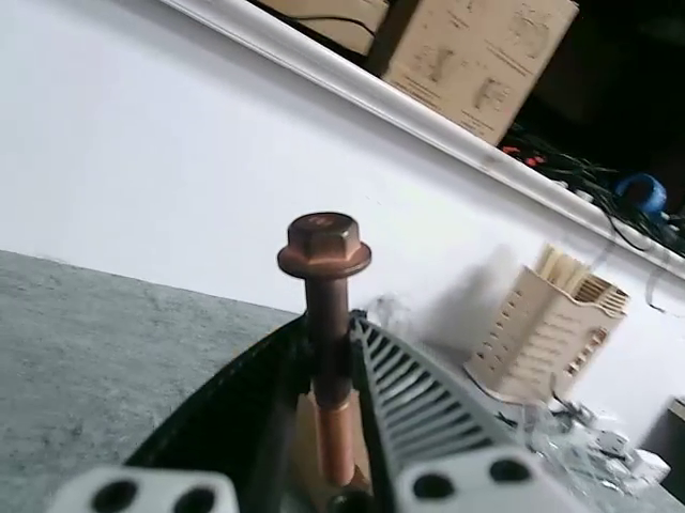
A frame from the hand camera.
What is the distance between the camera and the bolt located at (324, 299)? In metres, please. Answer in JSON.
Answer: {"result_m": 0.112}
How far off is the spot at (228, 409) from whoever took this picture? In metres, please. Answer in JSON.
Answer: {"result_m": 0.096}
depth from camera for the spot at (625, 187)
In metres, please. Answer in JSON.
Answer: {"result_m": 0.819}
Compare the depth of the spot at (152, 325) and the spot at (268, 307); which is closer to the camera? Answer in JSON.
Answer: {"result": "spot at (152, 325)"}
